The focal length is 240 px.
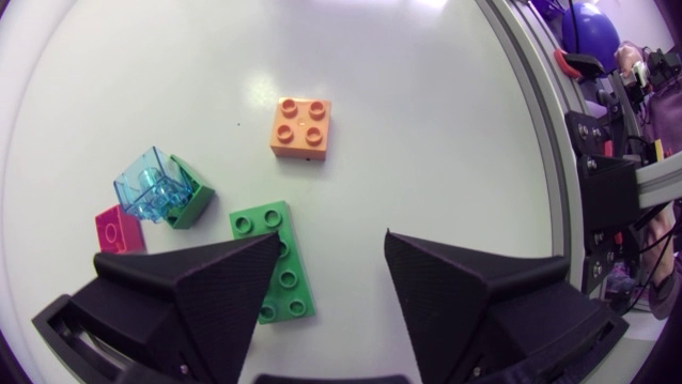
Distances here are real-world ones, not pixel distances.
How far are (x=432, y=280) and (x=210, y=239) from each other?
12.5 centimetres

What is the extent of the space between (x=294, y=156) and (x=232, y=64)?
9.1cm

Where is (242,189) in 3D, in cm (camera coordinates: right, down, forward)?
(-6.0, -0.1, 13.9)

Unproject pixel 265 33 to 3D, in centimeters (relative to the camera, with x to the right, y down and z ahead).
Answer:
(-5.9, -12.5, 15.7)

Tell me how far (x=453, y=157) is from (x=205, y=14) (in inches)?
9.84

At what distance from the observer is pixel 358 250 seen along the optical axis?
0.140 m

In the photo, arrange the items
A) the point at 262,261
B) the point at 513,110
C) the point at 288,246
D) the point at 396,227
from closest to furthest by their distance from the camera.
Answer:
1. the point at 262,261
2. the point at 288,246
3. the point at 396,227
4. the point at 513,110

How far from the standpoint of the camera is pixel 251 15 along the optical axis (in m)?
0.159

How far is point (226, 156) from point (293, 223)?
6.0 cm

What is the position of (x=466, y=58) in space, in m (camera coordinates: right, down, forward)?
(0.114, -0.116, 0.172)

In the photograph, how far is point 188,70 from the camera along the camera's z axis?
0.482 feet

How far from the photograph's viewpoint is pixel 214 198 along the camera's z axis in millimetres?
136

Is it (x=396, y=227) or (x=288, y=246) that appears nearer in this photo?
(x=288, y=246)

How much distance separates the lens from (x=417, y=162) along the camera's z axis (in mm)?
152

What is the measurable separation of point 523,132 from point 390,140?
133 millimetres

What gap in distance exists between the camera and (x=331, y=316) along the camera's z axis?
0.133 m

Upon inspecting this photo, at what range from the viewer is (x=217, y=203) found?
0.447ft

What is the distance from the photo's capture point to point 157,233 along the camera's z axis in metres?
0.128

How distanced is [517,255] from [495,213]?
0.043m

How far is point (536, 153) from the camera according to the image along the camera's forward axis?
165mm

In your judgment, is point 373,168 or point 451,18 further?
point 451,18

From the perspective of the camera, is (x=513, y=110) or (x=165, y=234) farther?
(x=513, y=110)

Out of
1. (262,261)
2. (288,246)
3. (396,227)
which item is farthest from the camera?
(396,227)
